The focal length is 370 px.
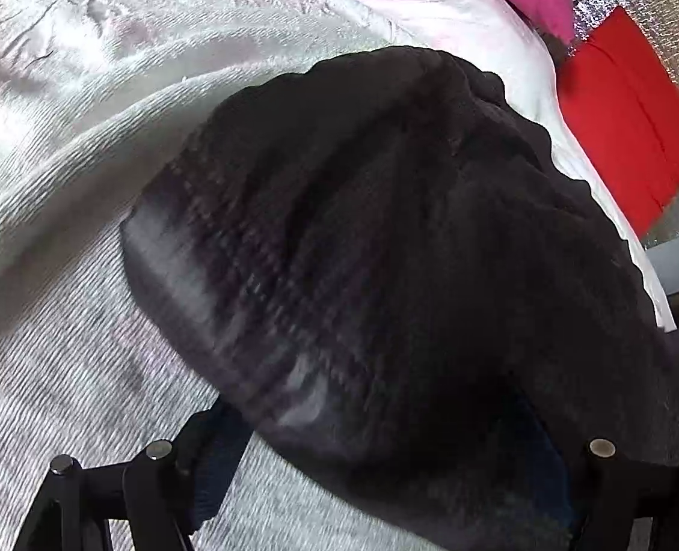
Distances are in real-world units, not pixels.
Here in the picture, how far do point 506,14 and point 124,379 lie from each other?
0.484 metres

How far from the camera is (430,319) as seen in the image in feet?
0.331

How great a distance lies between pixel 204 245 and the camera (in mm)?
74

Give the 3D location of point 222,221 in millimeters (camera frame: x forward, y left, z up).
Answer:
(76, 25, 11)

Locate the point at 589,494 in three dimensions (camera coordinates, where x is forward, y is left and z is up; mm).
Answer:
(55, -52, -48)

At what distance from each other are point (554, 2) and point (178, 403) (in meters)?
0.467

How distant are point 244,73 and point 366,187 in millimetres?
104

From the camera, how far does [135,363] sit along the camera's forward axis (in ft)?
0.331

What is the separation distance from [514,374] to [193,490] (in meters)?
0.102

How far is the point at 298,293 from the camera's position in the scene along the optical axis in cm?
8.0

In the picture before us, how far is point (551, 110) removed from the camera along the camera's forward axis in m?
0.387

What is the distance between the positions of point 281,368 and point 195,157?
52 mm

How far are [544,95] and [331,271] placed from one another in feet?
1.445

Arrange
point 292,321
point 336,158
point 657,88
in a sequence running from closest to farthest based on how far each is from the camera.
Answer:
point 292,321, point 336,158, point 657,88

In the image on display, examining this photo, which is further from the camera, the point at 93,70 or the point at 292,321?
the point at 93,70

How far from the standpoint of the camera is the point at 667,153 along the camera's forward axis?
508 mm

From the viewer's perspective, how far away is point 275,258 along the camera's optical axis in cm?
7.9

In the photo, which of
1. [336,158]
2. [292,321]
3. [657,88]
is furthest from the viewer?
[657,88]

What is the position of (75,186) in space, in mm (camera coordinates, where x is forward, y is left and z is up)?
(97, 89, 29)

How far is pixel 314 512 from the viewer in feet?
0.364

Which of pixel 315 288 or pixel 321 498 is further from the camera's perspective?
pixel 321 498

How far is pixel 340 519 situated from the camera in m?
0.115
